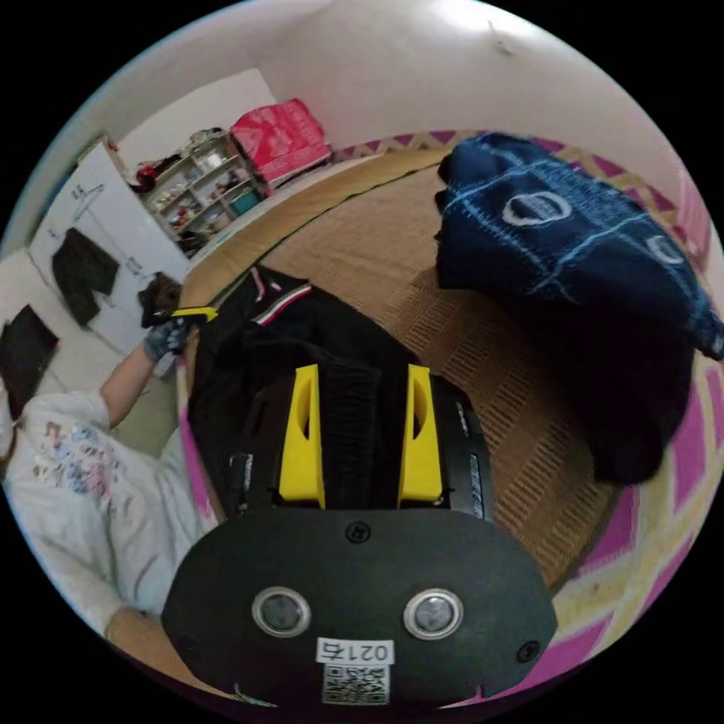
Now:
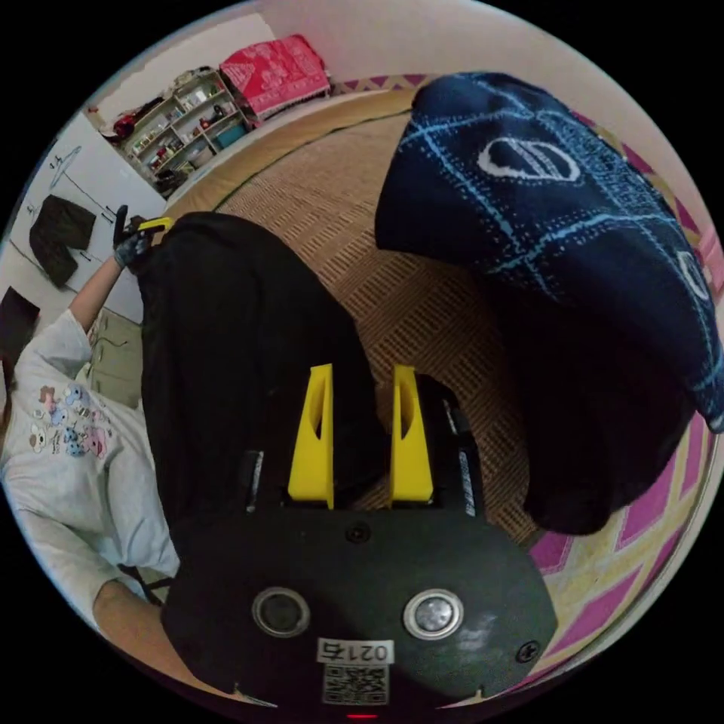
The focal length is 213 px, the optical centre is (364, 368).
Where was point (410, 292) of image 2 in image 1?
[457, 328]
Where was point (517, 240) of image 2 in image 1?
[544, 267]
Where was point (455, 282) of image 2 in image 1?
[491, 315]
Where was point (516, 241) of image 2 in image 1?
[543, 267]
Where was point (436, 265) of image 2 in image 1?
[473, 304]
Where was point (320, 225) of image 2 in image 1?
[363, 279]
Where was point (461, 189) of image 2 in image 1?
[499, 238]
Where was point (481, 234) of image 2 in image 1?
[520, 267]
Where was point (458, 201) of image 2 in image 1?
[500, 247]
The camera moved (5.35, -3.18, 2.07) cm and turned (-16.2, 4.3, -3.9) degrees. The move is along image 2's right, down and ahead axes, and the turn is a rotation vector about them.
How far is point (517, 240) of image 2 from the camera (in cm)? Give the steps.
Same point in image 1: (544, 267)
Lens distortion: too large to triangulate
Estimated depth: about 7.5 cm
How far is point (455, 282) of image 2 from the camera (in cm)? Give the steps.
Same point in image 1: (491, 315)
Lens distortion: too large to triangulate
Estimated depth: about 20.0 cm
